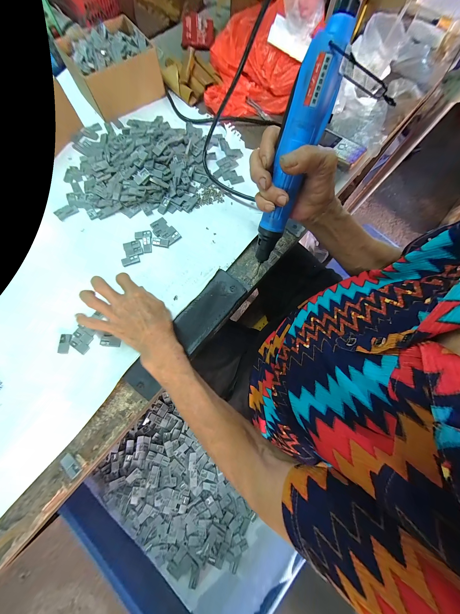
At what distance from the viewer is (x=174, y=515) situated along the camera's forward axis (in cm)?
36.9

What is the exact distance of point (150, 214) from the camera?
0.359 meters

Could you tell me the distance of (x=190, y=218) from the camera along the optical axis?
35.5 centimetres

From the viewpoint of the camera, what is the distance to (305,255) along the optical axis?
42.6 cm

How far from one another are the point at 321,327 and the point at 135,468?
0.441 m

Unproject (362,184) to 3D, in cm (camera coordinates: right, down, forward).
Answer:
(45.7, -42.3, 67.5)

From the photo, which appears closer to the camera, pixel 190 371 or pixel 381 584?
pixel 381 584

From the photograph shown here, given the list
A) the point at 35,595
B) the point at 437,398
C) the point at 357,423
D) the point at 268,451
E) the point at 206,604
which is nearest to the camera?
the point at 437,398

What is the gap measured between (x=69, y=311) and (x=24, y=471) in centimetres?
20.8

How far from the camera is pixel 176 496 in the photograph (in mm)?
371

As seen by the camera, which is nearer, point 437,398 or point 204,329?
point 437,398

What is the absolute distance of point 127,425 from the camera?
26.4 cm

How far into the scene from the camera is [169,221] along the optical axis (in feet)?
1.160

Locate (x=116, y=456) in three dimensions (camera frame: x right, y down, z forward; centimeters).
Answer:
(-22.9, 30.0, 39.4)

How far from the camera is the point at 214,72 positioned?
46.3cm

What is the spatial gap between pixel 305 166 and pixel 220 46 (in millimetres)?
531

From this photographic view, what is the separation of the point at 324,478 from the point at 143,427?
368mm

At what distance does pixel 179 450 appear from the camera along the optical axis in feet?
1.280

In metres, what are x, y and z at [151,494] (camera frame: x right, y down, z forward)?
(-0.151, 0.358, 0.375)

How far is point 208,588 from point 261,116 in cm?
94.9

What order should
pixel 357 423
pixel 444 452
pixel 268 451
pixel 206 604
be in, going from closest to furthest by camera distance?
pixel 444 452 < pixel 357 423 < pixel 268 451 < pixel 206 604

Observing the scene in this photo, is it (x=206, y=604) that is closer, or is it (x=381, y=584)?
(x=381, y=584)

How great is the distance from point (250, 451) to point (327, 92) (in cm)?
35.1
